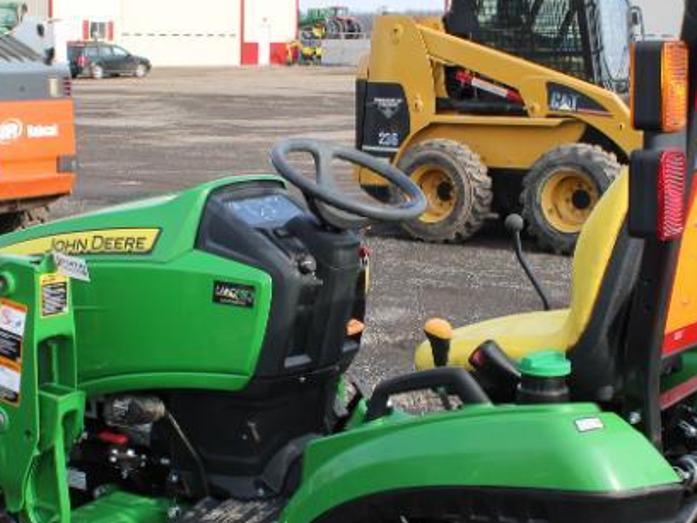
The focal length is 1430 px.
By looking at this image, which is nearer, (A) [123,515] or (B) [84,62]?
(A) [123,515]

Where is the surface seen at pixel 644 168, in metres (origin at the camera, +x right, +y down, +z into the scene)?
(0.58, -0.18, 2.81)

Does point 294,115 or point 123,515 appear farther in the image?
point 294,115

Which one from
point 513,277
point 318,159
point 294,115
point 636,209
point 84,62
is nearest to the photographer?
point 636,209

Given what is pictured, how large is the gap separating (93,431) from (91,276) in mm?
499

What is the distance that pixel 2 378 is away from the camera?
372cm

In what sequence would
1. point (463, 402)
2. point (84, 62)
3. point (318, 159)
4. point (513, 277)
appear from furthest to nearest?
point (84, 62) → point (513, 277) → point (318, 159) → point (463, 402)

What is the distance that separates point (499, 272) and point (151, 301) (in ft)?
24.0

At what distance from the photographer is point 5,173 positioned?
11179 mm

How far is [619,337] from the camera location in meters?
3.33

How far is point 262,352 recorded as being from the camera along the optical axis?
3.68m

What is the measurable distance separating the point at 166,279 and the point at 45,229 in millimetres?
604

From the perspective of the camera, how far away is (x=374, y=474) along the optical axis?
3.08m

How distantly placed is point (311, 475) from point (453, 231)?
8891 millimetres

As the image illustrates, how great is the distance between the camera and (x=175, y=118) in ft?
88.2

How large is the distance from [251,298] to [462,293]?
21.0ft

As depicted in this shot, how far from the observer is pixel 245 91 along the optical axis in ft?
120

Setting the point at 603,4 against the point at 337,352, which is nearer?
the point at 337,352

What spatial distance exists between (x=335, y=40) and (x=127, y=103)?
101ft

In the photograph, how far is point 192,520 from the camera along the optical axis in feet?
12.2

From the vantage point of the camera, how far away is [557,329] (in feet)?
12.7

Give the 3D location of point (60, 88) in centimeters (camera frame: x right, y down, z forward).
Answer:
(-228, -137, 1149)

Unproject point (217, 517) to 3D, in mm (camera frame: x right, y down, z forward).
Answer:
(-341, 667, 3726)
